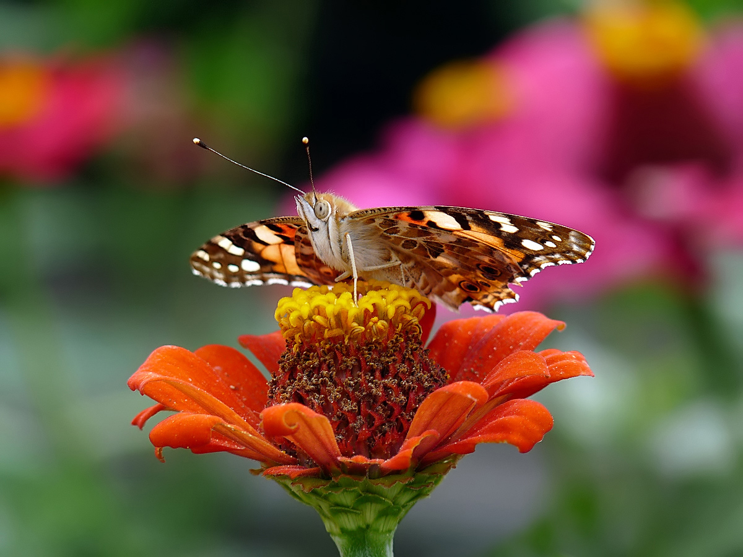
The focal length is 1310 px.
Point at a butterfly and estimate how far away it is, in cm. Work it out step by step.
Location: (392, 250)
Edge pixels: (196, 250), (591, 250)
Span in the image = 591 - 196 = 395 px
True span ≈ 5.2 cm
Distance from the camera = focal length × true span / span in the image = 1310 × 5.2 / 395 = 17.2 cm
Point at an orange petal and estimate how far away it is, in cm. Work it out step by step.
Location: (212, 437)
Edge pixels: (155, 426), (295, 460)
Span in the image = √((295 - 155)² + (460 - 426)²) = 144 px
True span ≈ 1.6 cm
Distance from the camera = focal length × true span / span in the image = 1310 × 1.6 / 144 = 14.6 cm
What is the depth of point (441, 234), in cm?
16.7
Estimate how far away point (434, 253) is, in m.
0.172
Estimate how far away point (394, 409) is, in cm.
15.9
